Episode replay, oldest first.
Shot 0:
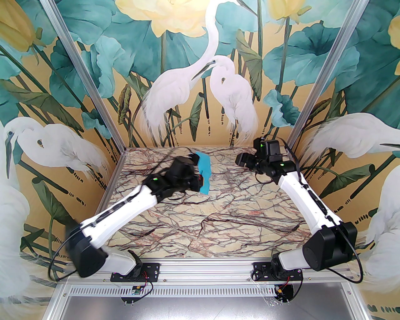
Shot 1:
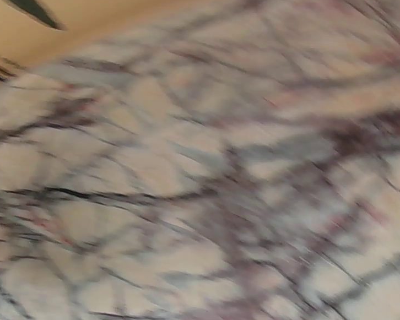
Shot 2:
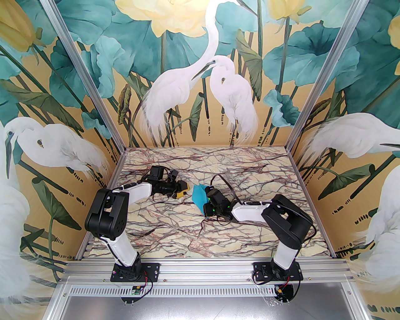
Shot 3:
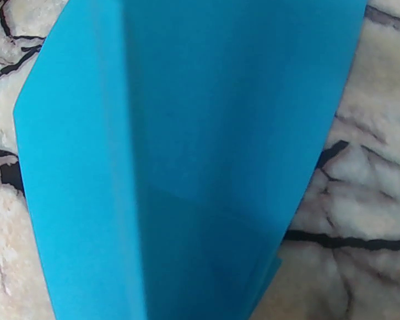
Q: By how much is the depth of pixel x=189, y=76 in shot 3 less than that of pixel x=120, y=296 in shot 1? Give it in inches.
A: 10.1
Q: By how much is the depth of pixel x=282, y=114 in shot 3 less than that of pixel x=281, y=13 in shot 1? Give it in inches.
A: 11.7
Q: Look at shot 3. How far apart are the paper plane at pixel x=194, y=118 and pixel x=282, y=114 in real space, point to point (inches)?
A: 0.9
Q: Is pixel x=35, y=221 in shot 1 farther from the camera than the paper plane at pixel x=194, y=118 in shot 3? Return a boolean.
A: true
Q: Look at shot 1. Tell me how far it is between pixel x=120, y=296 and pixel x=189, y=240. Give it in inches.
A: 3.7
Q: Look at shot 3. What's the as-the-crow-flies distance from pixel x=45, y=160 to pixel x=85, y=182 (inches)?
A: 0.7
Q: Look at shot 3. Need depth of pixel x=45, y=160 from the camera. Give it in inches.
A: 4.3
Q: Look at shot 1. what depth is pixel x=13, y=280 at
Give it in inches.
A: 16.3
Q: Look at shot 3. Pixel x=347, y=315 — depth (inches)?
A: 3.2
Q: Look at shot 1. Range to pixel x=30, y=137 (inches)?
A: 18.9
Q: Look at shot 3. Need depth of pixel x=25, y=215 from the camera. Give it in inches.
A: 4.3
